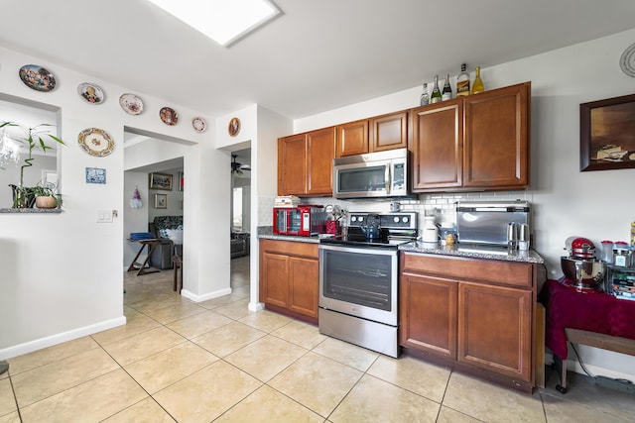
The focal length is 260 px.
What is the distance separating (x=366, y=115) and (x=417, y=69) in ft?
2.44

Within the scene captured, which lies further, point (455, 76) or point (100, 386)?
point (455, 76)

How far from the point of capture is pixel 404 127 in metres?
2.38

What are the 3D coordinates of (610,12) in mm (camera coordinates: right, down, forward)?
(1880, -1278, 1648)

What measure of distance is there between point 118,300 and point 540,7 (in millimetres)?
4245

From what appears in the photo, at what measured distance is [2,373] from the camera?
1.84m

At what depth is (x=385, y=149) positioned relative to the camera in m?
2.49

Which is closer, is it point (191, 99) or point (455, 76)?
point (455, 76)

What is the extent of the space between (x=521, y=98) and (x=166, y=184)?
21.6ft

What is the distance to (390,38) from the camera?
191cm

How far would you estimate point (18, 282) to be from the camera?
83.7 inches

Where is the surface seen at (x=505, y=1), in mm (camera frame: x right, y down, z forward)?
(1147, -1283, 1568)

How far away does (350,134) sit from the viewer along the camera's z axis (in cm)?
271

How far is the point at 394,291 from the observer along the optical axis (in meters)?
2.06

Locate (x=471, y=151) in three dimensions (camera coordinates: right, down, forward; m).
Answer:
(1.24, -0.49, 2.06)

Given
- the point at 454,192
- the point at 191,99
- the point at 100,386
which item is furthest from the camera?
the point at 191,99

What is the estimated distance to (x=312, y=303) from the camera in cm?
262

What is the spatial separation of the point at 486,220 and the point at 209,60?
8.83 ft

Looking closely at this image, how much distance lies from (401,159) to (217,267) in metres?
2.78

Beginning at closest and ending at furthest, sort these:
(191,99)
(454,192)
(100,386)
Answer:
(100,386) < (454,192) < (191,99)

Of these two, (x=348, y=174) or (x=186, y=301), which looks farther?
(x=186, y=301)

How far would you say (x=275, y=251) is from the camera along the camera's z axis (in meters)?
2.92

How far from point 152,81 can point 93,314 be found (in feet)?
7.78
